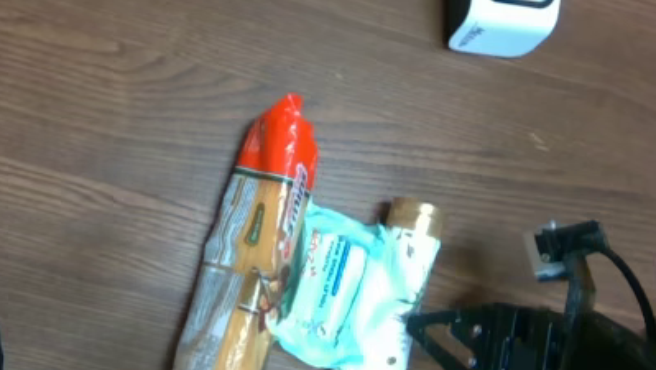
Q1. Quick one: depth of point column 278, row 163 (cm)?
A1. 41.6 cm

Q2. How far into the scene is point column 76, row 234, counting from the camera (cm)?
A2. 41.3 cm

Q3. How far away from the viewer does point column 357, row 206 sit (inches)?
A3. 19.1 in

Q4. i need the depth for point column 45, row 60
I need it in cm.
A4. 42.6 cm

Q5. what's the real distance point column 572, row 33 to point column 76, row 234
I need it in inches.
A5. 20.9 in

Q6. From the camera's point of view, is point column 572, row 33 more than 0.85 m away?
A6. no

